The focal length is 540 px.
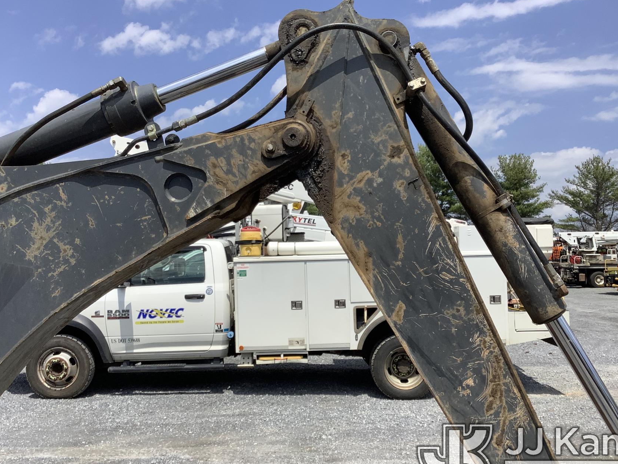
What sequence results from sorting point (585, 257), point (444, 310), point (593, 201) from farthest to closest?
point (593, 201) > point (585, 257) > point (444, 310)

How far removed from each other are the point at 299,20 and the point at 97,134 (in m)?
0.94

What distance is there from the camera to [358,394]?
7.29 m

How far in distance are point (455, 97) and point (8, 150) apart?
6.08 ft

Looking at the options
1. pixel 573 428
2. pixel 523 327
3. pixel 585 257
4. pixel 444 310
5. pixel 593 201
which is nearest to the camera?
pixel 444 310

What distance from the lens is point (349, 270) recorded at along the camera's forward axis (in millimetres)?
7407

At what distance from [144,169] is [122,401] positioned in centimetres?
601

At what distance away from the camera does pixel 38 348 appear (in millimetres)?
2095

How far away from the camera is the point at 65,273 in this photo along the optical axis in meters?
1.96

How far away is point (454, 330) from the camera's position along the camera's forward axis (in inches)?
72.8

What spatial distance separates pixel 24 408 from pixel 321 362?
4.52 metres

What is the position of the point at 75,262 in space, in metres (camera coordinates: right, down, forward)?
(-0.84, 0.11, 1.97)

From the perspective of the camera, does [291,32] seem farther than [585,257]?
No

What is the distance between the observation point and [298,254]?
24.7 feet

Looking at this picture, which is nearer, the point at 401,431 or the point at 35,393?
the point at 401,431

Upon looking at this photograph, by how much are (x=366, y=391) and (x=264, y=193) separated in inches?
234

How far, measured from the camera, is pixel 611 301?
1949cm

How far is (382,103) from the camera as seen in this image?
1.92m

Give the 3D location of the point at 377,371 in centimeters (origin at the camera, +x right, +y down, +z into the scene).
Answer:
(90, 183, 709)

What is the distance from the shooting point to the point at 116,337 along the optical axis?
7.37 m

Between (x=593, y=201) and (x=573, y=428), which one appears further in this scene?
(x=593, y=201)

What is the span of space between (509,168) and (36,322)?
141ft

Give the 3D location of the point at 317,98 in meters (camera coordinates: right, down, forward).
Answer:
(0.03, -0.49, 1.97)
